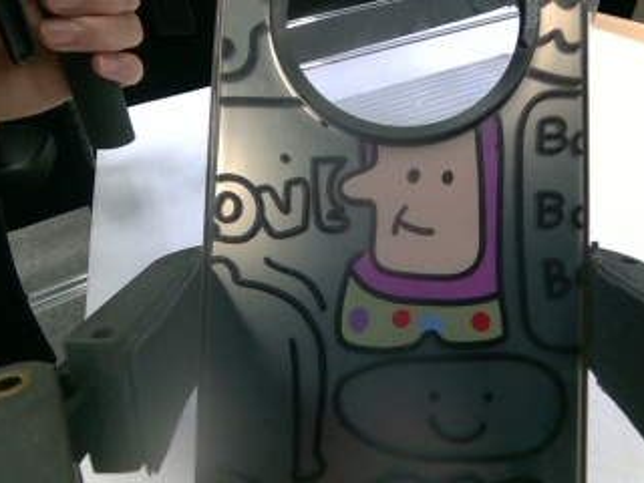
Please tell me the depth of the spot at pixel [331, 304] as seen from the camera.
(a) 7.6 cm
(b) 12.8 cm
(a)
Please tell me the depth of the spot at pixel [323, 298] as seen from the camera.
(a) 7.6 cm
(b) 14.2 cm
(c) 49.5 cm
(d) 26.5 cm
(a)
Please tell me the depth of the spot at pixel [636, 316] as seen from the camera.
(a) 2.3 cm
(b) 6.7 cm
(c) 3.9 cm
(b)
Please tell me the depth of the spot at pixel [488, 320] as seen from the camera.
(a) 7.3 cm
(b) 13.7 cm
(a)
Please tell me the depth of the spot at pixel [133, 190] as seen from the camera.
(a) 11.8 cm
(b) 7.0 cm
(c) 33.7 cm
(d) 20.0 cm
(c)
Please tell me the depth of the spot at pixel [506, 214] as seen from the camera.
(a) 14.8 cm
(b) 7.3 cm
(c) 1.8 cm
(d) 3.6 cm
(b)
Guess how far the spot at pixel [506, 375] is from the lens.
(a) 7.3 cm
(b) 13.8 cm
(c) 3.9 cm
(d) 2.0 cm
(a)
